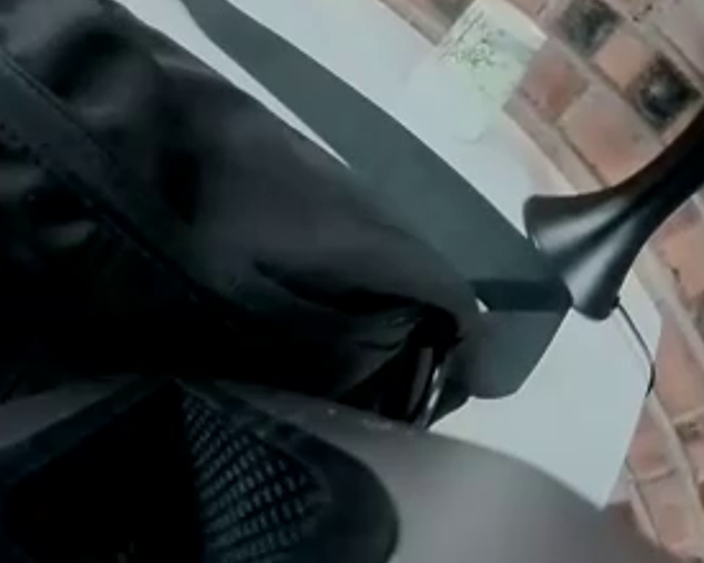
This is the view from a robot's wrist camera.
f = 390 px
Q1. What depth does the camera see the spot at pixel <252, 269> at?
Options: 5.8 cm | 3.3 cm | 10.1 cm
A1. 10.1 cm

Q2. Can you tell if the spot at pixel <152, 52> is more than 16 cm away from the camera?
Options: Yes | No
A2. No

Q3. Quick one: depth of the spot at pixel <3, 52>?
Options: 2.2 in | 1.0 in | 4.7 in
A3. 2.2 in

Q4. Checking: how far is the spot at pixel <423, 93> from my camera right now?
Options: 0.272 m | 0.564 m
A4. 0.272 m

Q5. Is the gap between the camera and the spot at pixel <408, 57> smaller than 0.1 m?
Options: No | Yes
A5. No

